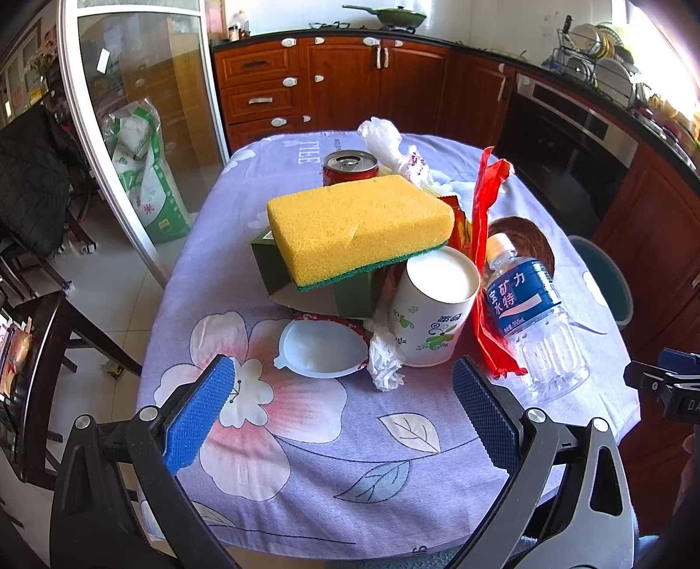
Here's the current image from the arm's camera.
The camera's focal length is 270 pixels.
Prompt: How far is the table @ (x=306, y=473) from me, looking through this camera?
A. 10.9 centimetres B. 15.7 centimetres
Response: B.

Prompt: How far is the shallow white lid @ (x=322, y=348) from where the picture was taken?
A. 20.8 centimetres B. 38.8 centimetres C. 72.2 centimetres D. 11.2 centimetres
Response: A.

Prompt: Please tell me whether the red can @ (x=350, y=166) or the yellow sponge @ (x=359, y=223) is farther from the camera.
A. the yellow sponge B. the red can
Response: B.

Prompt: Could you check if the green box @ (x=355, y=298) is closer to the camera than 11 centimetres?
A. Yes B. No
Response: B.

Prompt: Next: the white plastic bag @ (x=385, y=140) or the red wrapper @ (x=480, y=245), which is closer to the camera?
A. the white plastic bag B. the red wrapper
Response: B.

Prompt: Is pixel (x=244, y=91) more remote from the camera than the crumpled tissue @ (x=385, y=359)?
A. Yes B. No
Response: A.

